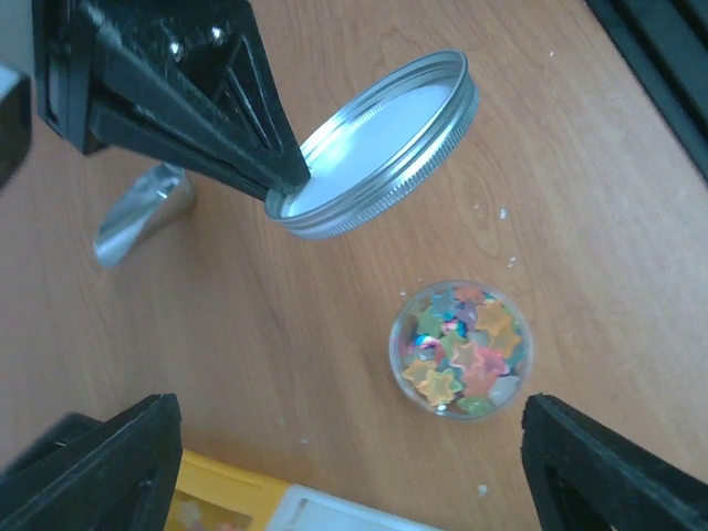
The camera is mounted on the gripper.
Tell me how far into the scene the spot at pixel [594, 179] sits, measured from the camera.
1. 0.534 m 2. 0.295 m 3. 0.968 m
2. 0.295 m
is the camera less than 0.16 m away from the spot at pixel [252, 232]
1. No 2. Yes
1. No
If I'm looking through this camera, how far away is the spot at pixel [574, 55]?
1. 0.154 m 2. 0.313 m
2. 0.313 m
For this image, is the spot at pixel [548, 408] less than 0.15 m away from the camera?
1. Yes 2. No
1. Yes
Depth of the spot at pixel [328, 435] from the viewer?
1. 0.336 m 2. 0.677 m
1. 0.336 m
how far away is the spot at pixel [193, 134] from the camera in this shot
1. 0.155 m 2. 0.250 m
1. 0.155 m
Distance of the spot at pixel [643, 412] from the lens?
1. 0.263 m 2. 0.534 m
1. 0.263 m
